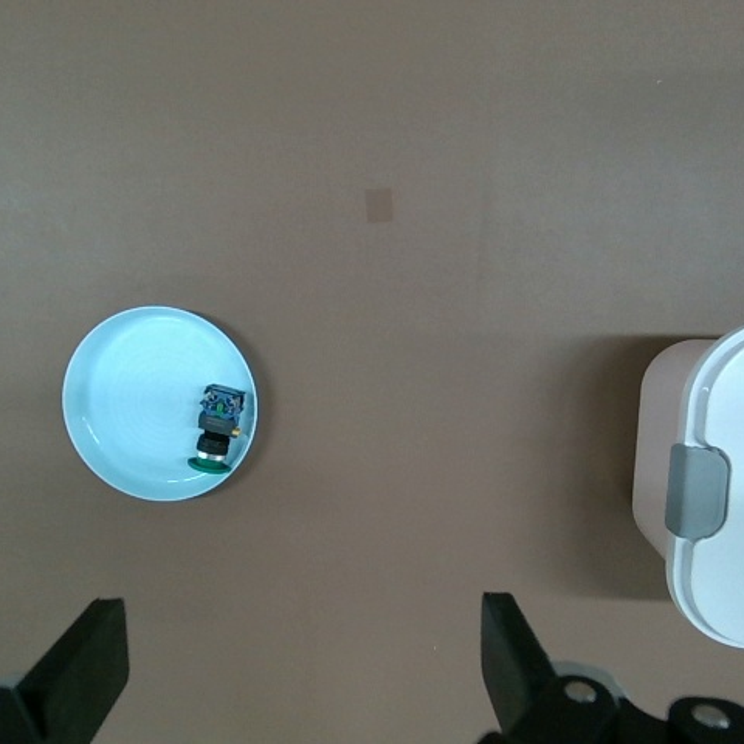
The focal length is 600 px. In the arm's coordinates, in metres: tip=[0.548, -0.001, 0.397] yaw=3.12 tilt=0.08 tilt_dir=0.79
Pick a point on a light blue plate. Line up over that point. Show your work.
Light blue plate: at (140, 372)
Spot straight below the gripper: (358, 383)
Gap right in the picture ≈ -0.206 m
Gap up in the picture ≈ 0.013 m
Picture right, in the arm's axes = (cos(yaw), sin(yaw)) = (cos(3.12), sin(3.12)) = (-1.000, 0.022)
Picture up, in the arm's axes = (-sin(yaw), cos(yaw)) = (-0.022, -1.000)
Move = gap right × picture right + gap up × picture up = -0.206 × (-1.000, 0.022) + 0.013 × (-0.022, -1.000) = (0.206, -0.018) m
Goal = tip + move = (0.548, -0.001) + (0.206, -0.018) = (0.754, -0.019) m
Distance to move = √(0.206² + (-0.018)²) = 0.207 m
Lined up to begin with (within 0.02 m)? 0.207 ≥ 0.02, so no
